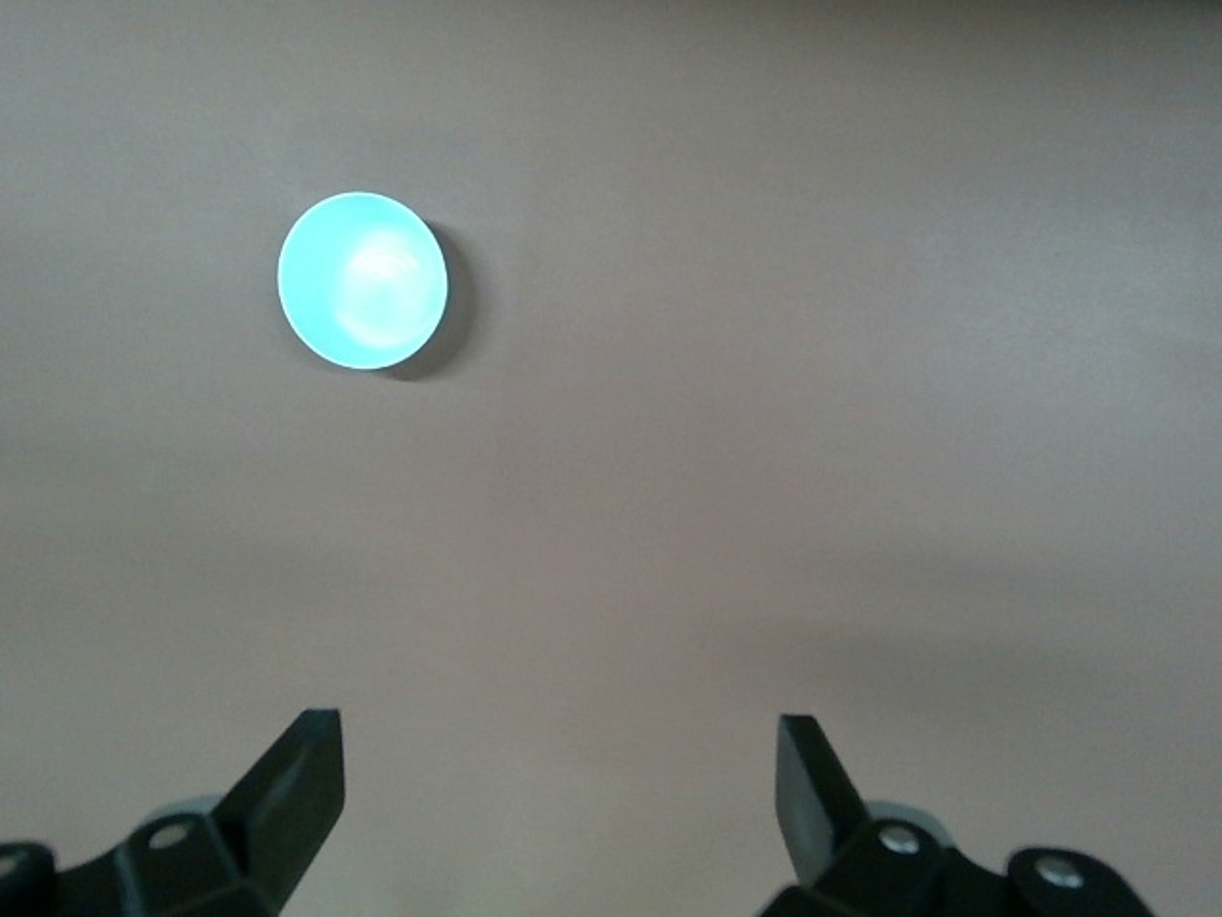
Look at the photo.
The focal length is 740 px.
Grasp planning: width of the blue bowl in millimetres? around 115 mm
